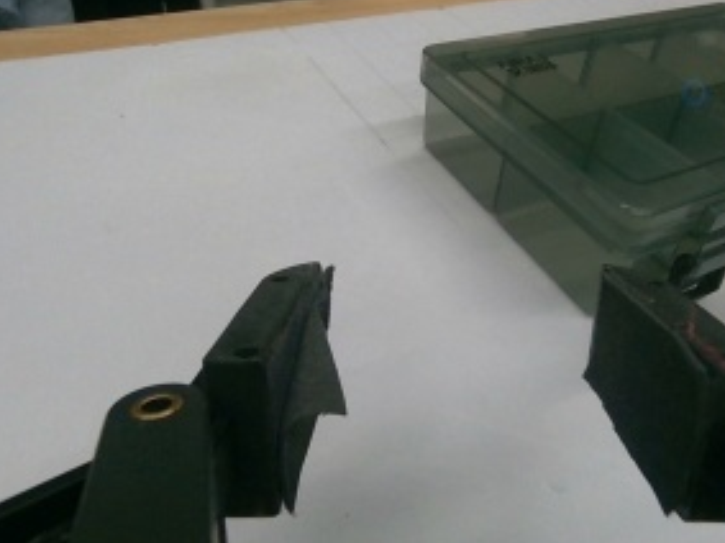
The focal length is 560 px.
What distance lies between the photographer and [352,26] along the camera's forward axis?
1.248ft

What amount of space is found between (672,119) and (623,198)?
10.2 centimetres

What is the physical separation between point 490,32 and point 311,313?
348 millimetres

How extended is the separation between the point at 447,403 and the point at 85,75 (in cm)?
27.8

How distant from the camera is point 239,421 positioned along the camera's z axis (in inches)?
2.97

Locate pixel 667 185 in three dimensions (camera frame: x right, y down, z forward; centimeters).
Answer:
(9.7, -2.7, 16.9)

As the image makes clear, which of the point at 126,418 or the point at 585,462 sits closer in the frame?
the point at 126,418

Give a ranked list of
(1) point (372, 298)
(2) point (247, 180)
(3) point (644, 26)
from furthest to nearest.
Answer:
1. (3) point (644, 26)
2. (2) point (247, 180)
3. (1) point (372, 298)

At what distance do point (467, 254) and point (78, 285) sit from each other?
0.144m

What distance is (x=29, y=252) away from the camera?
0.719 ft

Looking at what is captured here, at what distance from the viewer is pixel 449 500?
0.489 feet

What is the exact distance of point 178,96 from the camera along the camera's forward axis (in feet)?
1.004

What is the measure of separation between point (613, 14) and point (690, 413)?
0.432 metres

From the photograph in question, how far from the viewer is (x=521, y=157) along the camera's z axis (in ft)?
0.643

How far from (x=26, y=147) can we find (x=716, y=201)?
0.288m

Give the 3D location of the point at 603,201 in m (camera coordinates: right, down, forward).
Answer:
(0.074, -0.022, 0.166)

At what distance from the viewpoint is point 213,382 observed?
74 millimetres

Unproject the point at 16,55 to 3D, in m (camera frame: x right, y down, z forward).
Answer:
(-0.224, -0.141, 0.381)

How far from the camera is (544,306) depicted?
19.7cm

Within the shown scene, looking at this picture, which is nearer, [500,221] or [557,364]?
[557,364]

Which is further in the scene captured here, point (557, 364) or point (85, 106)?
point (85, 106)

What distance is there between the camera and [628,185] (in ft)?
0.553

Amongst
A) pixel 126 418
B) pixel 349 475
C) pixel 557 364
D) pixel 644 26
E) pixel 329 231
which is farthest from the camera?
pixel 644 26
